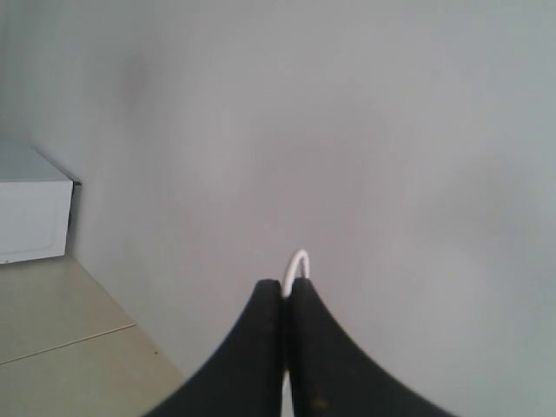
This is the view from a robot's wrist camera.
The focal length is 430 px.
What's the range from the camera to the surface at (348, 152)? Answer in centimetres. About 62.1 cm
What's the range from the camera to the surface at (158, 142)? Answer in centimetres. About 96.7 cm
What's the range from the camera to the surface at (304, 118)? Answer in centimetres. About 67.4 cm
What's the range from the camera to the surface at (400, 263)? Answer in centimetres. About 57.7 cm
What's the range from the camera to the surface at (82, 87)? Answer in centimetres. About 120.0 cm
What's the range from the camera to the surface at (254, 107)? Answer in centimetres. About 75.0 cm
